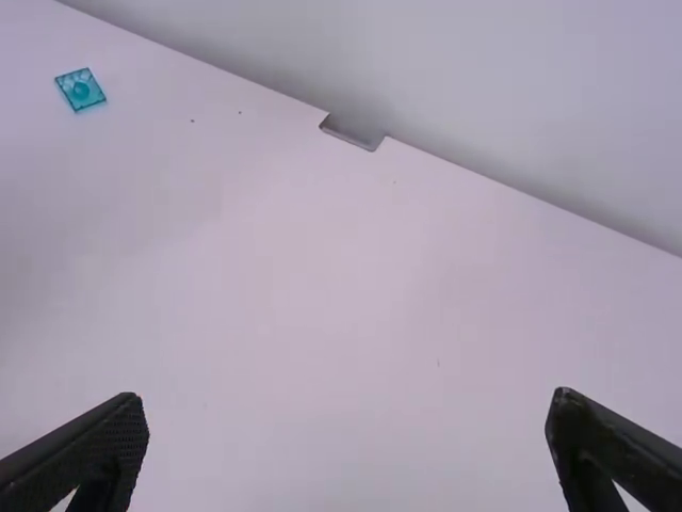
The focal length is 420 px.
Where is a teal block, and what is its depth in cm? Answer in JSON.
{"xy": [80, 91], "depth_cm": 40.4}
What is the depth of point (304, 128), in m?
0.43
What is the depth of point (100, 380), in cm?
26.8
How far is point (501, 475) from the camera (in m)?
0.26
